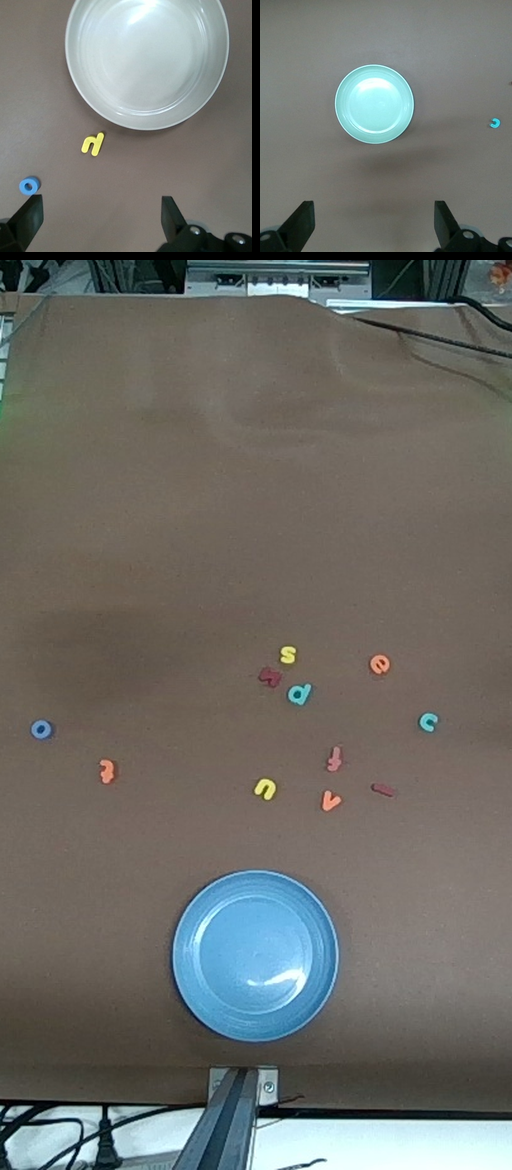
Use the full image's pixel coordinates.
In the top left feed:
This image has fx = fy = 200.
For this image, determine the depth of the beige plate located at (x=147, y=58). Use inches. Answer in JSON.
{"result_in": 10.5}
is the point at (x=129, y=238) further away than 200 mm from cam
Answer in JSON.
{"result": true}
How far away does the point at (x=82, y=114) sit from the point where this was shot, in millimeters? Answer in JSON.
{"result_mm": 273}
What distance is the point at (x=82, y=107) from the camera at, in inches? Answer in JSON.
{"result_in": 10.7}
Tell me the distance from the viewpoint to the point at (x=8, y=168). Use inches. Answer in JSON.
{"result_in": 10.8}
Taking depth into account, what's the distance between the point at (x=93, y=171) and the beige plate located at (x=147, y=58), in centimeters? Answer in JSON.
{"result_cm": 17.2}
